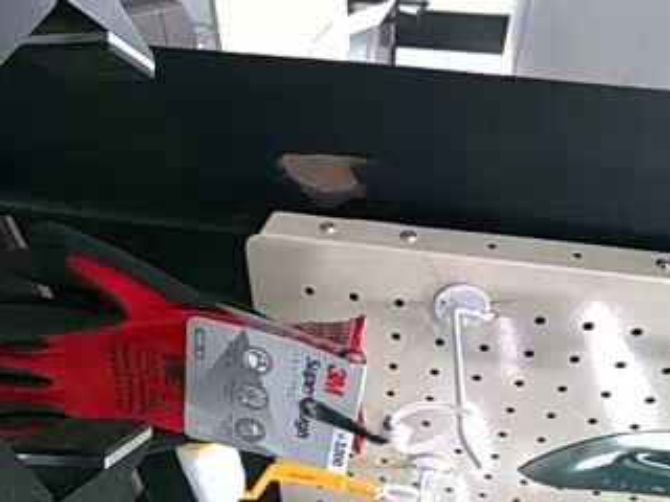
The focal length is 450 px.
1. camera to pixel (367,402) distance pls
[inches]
13.6 in
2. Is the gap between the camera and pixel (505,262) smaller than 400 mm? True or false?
true
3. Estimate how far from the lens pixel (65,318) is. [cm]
22.9 cm
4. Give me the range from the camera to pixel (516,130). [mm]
261 mm
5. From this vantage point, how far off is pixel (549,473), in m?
0.200 m
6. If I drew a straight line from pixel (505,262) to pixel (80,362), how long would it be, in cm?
23.0 cm
